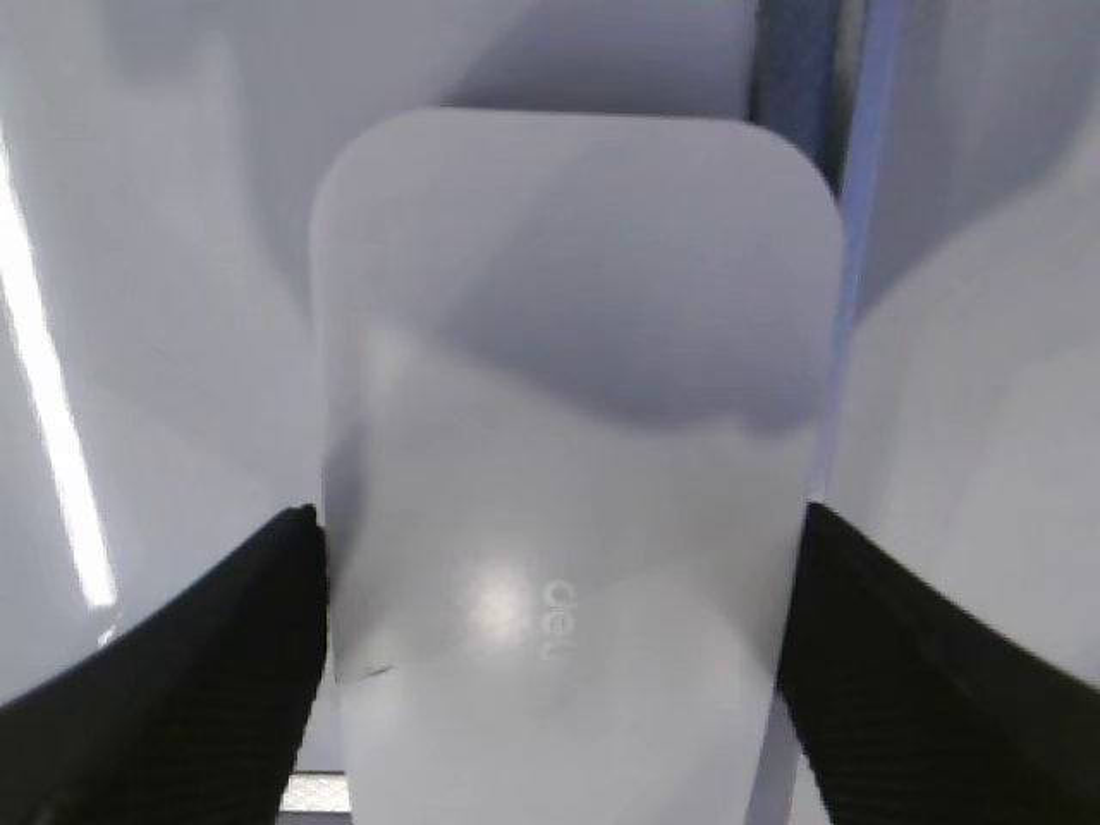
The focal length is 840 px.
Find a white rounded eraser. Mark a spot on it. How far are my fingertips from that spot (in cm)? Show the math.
Where the fingertips would meet: pixel (545, 557), depth ≈ 12.1 cm
White rounded eraser: pixel (566, 464), depth ≈ 10.3 cm
Forward = object depth - fingertip depth = 10.3 - 12.1 = -1.8 cm
Right of the fingertips ≈ 0.3 cm
Down from the fingertips ≈ -1.5 cm
Total distance = √(forward² + right² + down²) = √((-1.8)² + 0.3² + (-1.5)²) = 2.4 cm
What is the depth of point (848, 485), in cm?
15.8
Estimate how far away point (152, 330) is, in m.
0.14
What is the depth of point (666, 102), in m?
0.12
